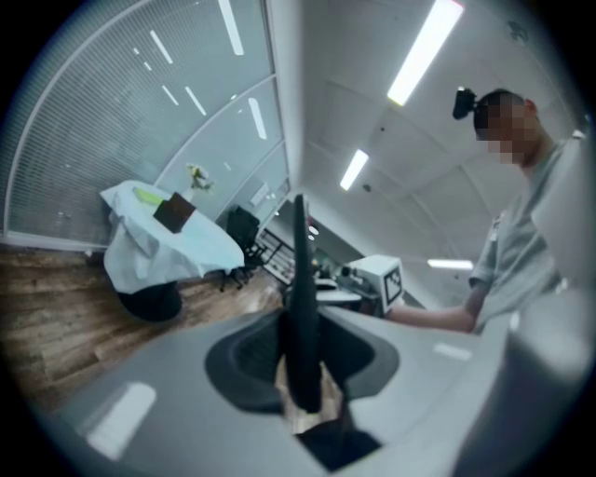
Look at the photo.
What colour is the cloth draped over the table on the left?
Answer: White
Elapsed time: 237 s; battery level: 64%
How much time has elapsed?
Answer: 237 s
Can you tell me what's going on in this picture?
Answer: A fisheye view of an office-like room shows a person with a head-mounted device standing on the right, a cloth-covered table on the left, and part of a gripper in the foreground.
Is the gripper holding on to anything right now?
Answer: No, it doesn't appear to be holding anything.
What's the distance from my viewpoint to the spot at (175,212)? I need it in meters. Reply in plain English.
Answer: Depth: 0.55 m.
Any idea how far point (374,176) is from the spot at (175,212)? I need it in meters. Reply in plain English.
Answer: 3.69 m or so.
